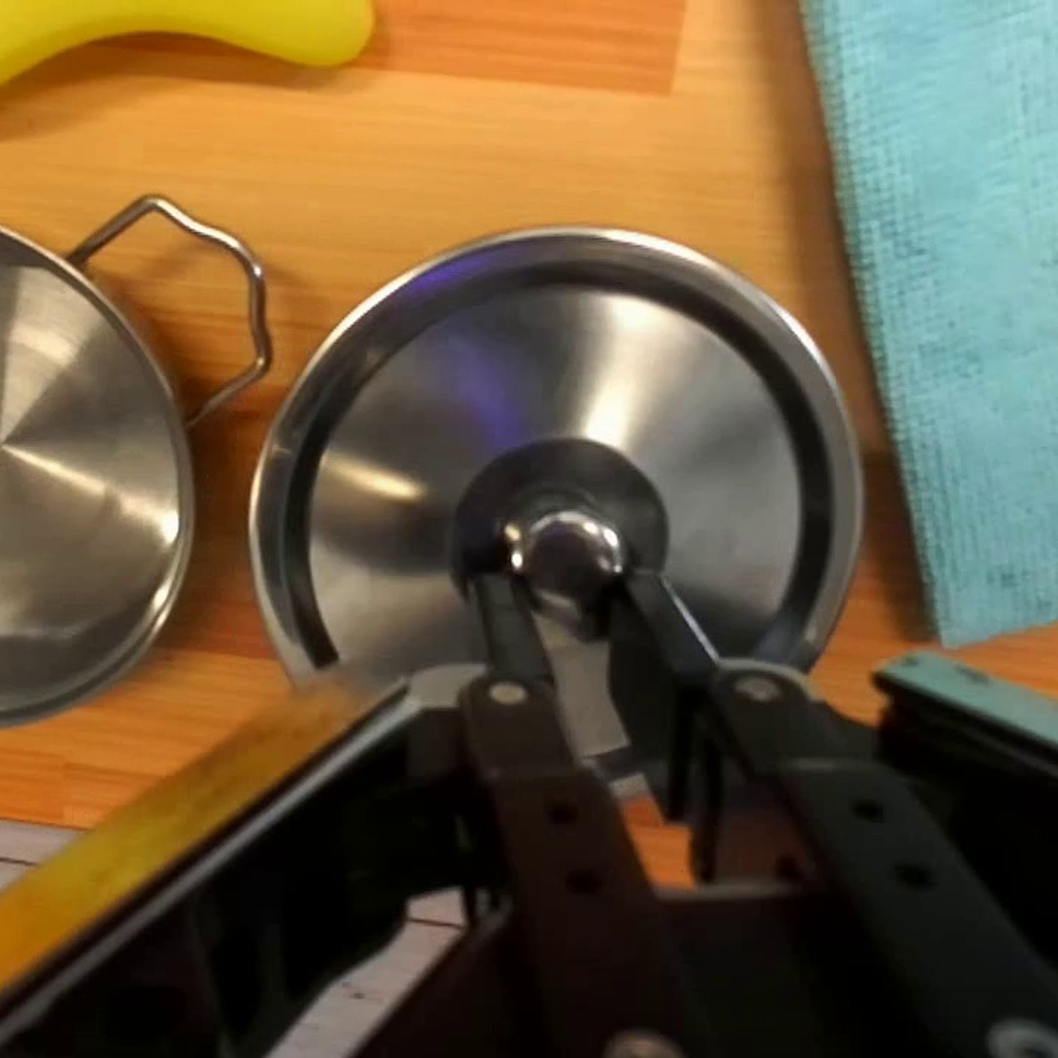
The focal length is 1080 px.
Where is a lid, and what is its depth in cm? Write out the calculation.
Location: (567, 376)
Edge pixels: (261, 458), (853, 443)
Size in the image = √((853 − 261)² + (458 − 443)²) = 592 px
True size ≈ 9.5 cm
Depth = focal length × true size / size in the image = 1080 × 9.5 / 592 = 17.3 cm
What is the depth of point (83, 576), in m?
0.229
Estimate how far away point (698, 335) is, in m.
0.168
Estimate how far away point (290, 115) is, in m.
0.201
